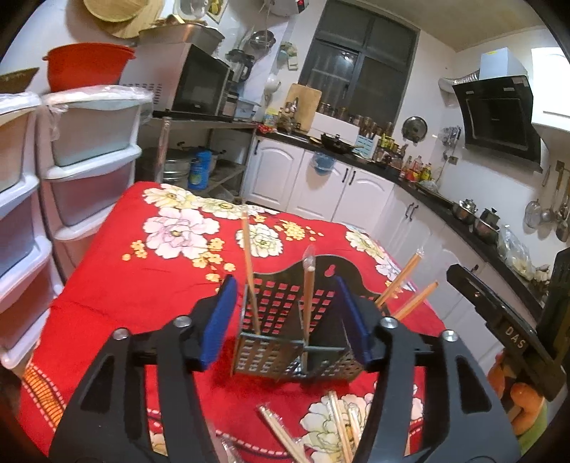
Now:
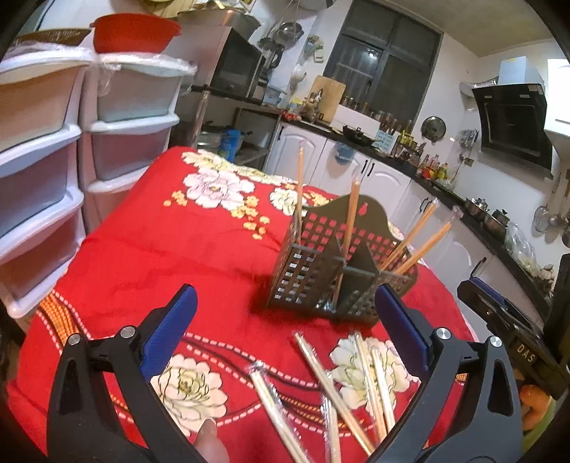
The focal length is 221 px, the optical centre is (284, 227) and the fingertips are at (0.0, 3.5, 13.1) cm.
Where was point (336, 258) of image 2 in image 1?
[294, 341]
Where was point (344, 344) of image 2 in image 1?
[316, 409]
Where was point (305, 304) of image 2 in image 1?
[271, 373]
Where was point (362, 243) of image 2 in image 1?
[332, 304]
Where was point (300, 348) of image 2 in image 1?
[266, 420]
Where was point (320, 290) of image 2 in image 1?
[284, 363]
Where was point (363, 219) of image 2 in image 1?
[331, 280]
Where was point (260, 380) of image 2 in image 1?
[228, 453]
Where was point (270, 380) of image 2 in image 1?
[238, 452]
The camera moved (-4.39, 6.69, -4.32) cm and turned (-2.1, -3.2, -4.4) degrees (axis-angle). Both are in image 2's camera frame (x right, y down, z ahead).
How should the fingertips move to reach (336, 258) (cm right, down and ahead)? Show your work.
In image 1: (294, 341)
Lens distortion: too large to triangulate
Estimated depth ≈ 23.3 cm
Right of the camera ≈ 5.7 cm
Down from the camera ≈ 3.3 cm
From the fingertips = (right, down, depth) − fingertips = (5.7, 3.3, 23.3) − (0.0, 3.5, 13.1) = (5.7, -0.2, 10.2) cm
Between the fingers? no
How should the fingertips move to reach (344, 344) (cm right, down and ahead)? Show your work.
In image 1: (316, 409)
Lens distortion: too large to triangulate
Estimated depth ≈ 25.2 cm
Right of the camera ≈ 7.9 cm
Down from the camera ≈ 15.4 cm
From the fingertips = (right, down, depth) − fingertips = (7.9, 15.4, 25.2) − (0.0, 3.5, 13.1) = (7.9, 11.9, 12.1) cm
Between the fingers? no
